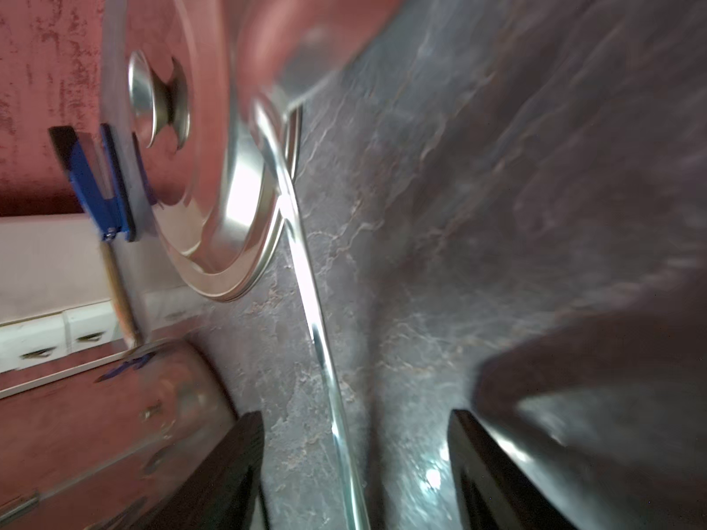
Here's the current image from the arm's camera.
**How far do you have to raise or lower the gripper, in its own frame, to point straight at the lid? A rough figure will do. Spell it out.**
up four centimetres

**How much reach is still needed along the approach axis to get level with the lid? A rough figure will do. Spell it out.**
eleven centimetres

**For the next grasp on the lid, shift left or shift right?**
left

